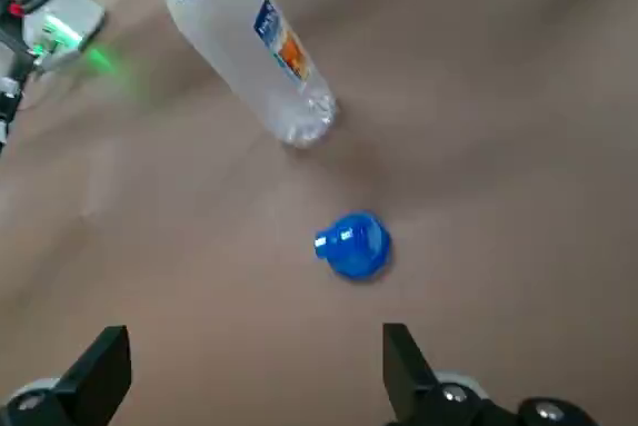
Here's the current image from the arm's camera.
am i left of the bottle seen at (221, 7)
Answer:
no
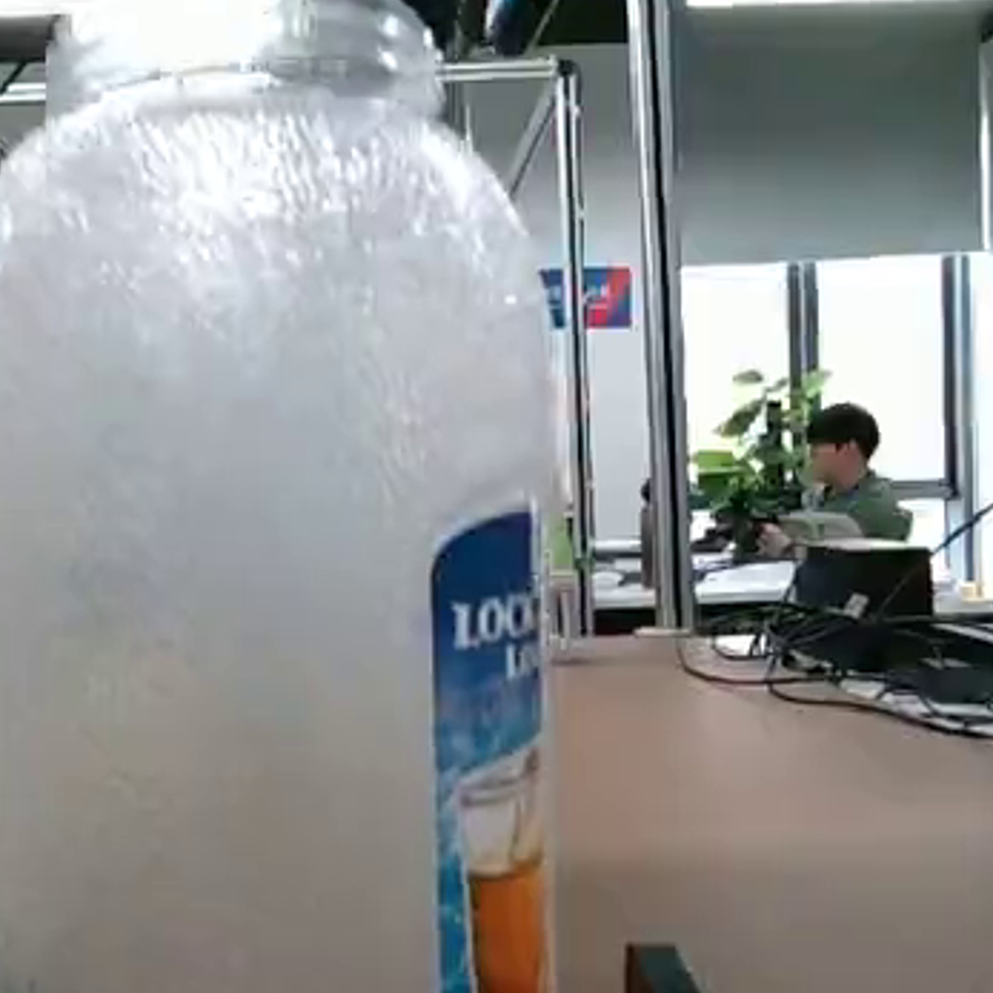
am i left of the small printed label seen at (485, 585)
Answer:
yes
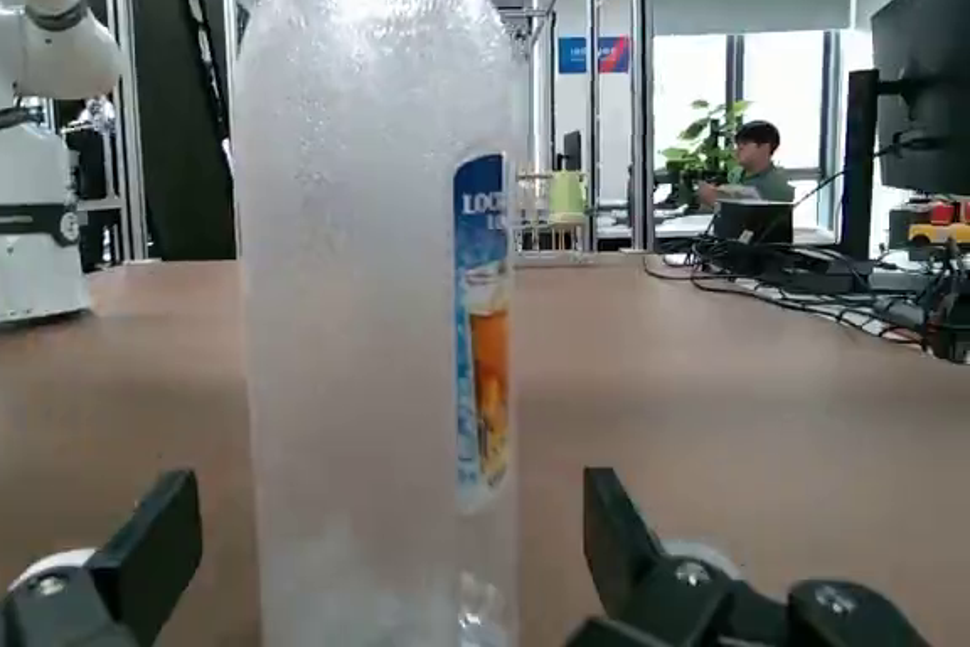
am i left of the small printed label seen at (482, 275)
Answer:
yes
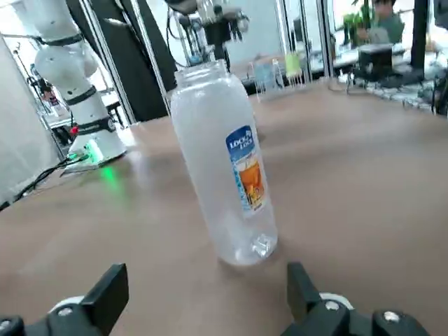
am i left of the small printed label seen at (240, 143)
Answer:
yes
